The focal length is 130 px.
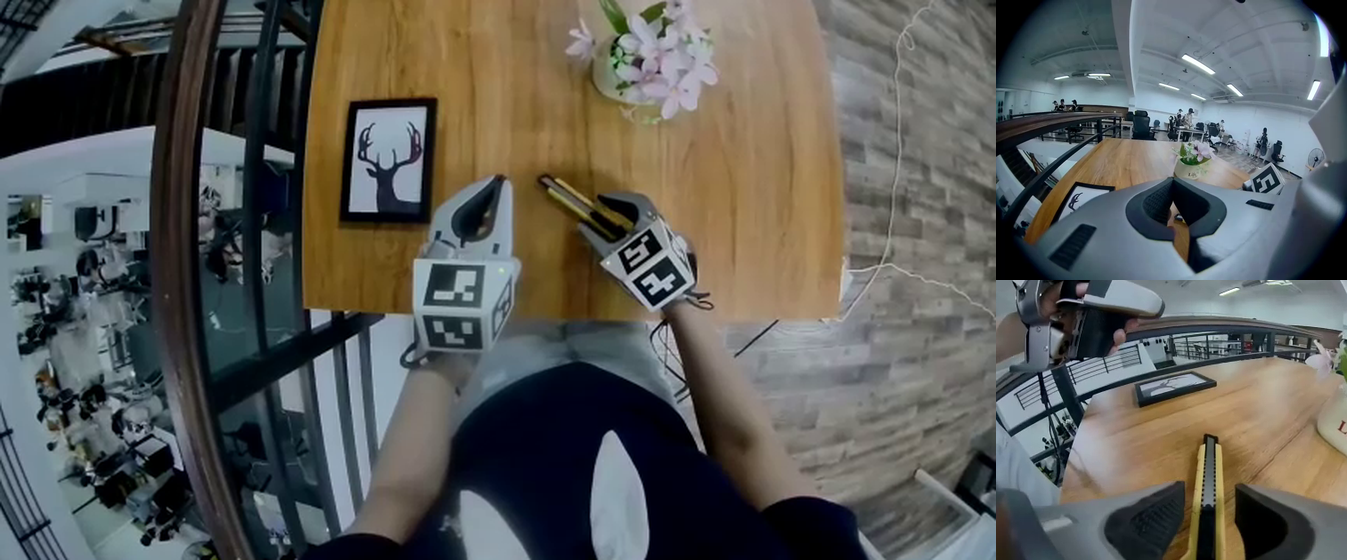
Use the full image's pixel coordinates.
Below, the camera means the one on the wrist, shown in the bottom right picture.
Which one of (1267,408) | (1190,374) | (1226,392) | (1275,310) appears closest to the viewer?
(1267,408)

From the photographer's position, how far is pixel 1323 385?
0.24 metres

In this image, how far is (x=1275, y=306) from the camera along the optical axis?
296.8cm

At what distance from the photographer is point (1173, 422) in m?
0.24

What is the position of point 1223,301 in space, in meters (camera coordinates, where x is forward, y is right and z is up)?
(4.099, 1.809, 4.881)

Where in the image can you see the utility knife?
(1205, 527)

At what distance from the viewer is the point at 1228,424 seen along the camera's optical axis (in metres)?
0.20

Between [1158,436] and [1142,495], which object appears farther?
[1158,436]

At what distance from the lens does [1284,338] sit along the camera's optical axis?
168.9 centimetres

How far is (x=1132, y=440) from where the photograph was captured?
0.719ft

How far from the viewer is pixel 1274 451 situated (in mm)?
134

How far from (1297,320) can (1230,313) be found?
8.558 ft

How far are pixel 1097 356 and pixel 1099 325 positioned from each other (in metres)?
0.04

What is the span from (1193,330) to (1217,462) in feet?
2.11

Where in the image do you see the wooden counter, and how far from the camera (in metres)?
[1275, 423], 0.174 metres

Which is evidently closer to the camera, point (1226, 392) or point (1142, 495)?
point (1142, 495)

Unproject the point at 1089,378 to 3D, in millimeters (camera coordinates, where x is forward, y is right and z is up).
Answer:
(3975, -2555, 1243)

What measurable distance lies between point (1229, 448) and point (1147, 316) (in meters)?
0.18

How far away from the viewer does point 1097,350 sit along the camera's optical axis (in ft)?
0.53
